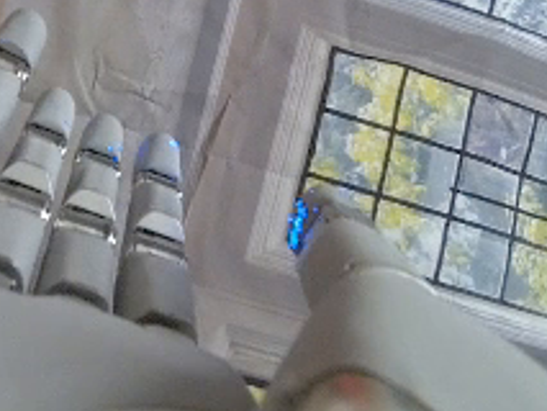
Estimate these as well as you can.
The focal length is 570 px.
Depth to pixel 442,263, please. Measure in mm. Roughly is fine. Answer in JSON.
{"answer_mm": 567}
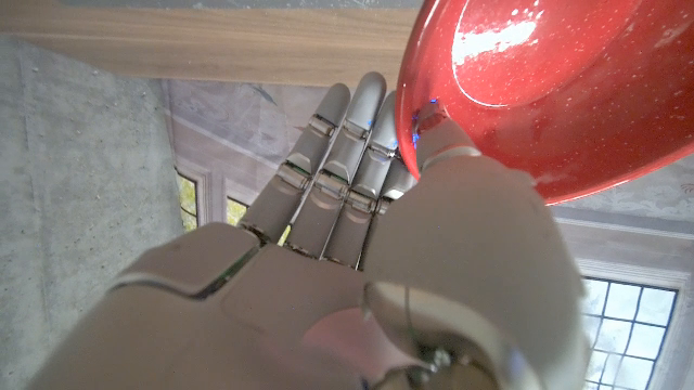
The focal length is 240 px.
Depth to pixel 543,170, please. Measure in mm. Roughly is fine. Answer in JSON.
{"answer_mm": 148}
